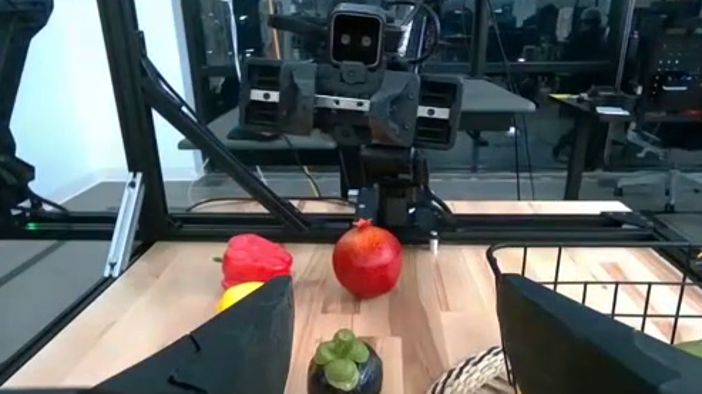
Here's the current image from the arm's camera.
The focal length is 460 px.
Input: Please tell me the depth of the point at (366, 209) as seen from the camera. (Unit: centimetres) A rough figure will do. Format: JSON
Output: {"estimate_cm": 70}
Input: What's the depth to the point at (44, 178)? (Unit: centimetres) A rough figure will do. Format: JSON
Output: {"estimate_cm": 312}
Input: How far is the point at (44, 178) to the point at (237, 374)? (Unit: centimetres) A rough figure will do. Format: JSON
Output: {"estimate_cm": 368}
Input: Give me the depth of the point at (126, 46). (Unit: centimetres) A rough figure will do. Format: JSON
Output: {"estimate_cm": 61}
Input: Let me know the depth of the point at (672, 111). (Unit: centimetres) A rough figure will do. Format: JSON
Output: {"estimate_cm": 202}
